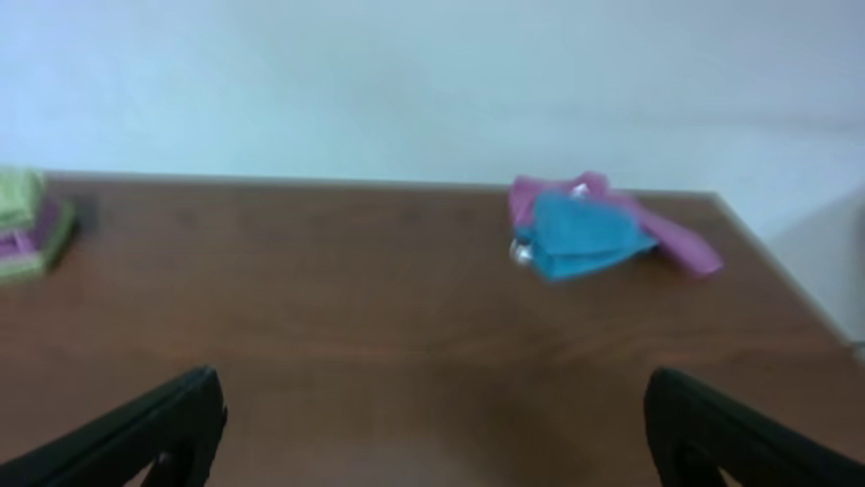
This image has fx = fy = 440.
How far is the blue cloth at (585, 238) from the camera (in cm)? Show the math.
True size: about 10.4 cm
Edge pixels: (572, 198), (596, 270)
Size in pixels = sqrt((596 - 572)^2 + (270 - 198)^2) = 76 px
Distance = focal length * true size / size in pixels = 440 * 10.4 / 76 = 60.2 cm
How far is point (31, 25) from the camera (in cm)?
59.6
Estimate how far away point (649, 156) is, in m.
0.747
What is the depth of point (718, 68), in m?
0.659
